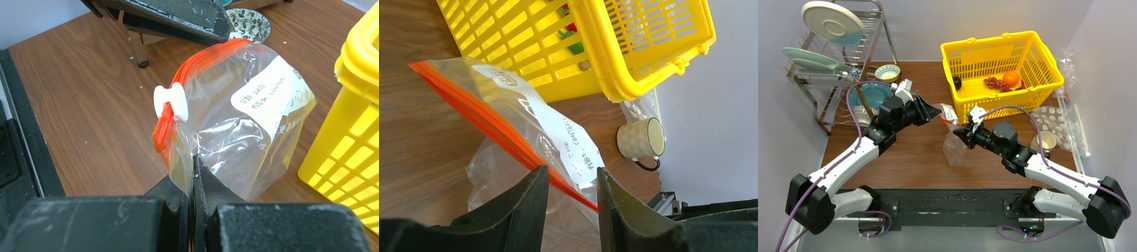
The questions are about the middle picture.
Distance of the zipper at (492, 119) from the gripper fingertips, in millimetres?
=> ~66 millimetres
